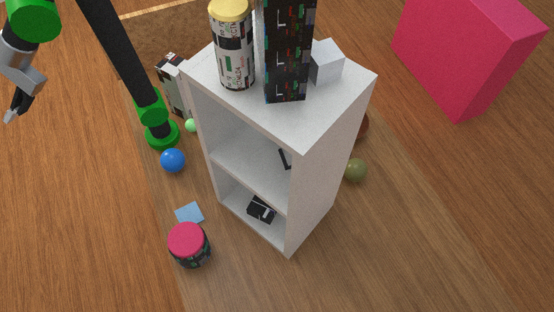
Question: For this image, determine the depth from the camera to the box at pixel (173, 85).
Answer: 101.4 centimeters

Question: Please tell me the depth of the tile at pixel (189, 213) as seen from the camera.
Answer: 99.3 centimeters

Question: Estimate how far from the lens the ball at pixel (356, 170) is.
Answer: 100.1 centimeters

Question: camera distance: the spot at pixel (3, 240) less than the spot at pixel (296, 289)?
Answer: No

